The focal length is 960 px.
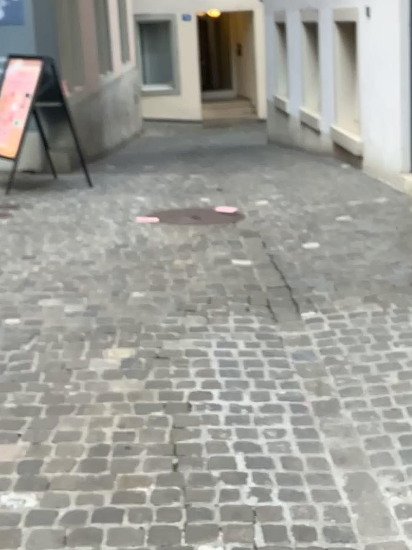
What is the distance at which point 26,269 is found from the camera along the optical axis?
16.6 feet

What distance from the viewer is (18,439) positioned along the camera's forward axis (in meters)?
3.27

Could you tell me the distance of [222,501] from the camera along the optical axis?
114 inches

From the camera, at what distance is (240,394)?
11.8 ft

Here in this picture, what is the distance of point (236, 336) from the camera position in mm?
4135

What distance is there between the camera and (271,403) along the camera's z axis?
11.5ft

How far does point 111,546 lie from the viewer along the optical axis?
8.79ft
